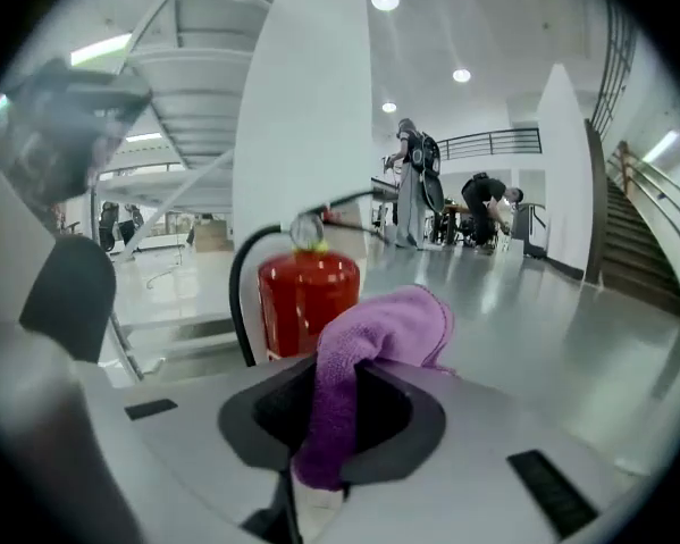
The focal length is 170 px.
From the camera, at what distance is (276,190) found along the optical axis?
0.733ft

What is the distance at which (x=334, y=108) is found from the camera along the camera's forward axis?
232mm

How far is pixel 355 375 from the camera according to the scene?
0.09 metres

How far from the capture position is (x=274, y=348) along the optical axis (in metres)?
0.18

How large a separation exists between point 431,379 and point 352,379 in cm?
4.2

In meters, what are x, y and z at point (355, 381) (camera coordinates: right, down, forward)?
(0.009, 0.061, 0.086)

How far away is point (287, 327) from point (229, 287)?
91 mm

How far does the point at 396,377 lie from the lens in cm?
7.2

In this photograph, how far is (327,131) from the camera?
9.41 inches

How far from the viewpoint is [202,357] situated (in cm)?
48.0

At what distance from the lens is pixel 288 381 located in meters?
0.07

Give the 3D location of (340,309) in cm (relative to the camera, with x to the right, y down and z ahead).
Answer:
(0.0, 3.8, 17.0)

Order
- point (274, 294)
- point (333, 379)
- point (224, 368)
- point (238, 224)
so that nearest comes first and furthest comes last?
point (333, 379) < point (274, 294) < point (238, 224) < point (224, 368)

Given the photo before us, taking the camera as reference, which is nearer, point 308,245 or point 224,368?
point 308,245

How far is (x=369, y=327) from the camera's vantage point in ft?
0.30

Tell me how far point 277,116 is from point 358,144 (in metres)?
0.15

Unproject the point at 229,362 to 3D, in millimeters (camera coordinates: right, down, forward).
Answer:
(-374, 312, 488)

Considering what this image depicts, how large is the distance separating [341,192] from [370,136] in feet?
0.47

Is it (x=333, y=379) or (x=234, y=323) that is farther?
(x=234, y=323)

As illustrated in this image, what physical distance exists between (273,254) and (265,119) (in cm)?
20.1

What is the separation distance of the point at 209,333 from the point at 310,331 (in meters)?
0.51

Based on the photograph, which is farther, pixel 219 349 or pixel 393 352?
pixel 219 349

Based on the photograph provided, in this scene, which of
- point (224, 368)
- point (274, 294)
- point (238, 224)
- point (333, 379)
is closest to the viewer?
point (333, 379)
